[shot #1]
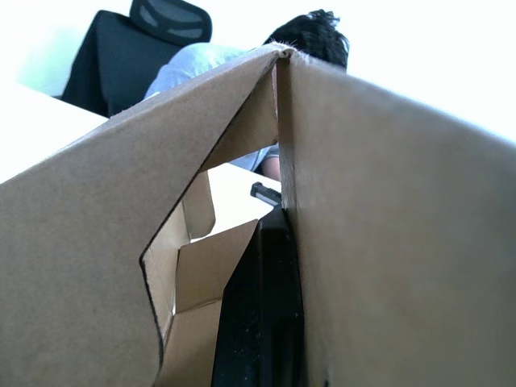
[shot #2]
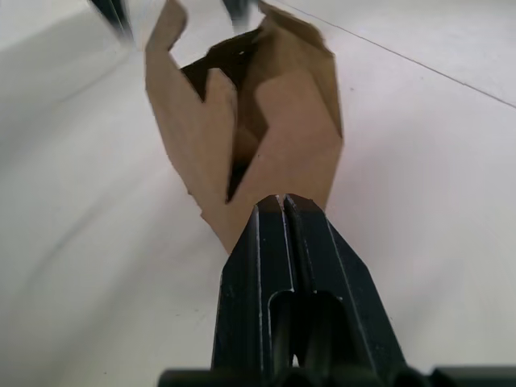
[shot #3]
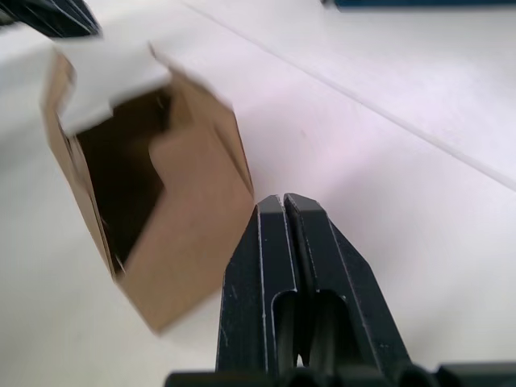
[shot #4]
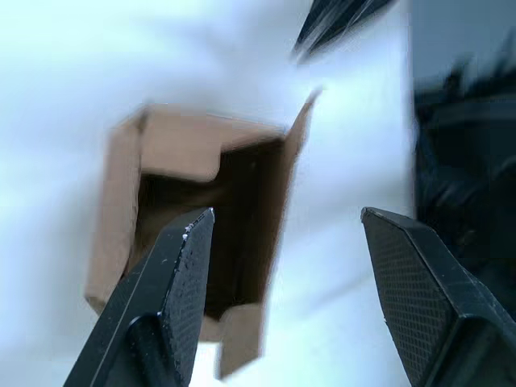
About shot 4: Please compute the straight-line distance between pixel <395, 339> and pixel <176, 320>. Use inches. 2.1 in
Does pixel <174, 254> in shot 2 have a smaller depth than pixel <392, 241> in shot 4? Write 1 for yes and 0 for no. 0
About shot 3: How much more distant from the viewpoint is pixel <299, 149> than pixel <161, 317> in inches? 3.4 in
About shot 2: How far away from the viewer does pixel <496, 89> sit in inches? 9.8 in
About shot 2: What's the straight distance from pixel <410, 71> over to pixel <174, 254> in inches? 9.7 in
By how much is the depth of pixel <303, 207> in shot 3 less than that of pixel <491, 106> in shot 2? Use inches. 6.2 in
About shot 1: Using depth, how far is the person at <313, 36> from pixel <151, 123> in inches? 37.3 in
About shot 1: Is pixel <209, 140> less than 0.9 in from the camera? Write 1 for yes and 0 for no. 0
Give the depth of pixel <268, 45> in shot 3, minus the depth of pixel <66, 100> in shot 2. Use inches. 2.4 in
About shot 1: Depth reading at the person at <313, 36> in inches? 34.8 in
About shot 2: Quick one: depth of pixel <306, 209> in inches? 3.1 in
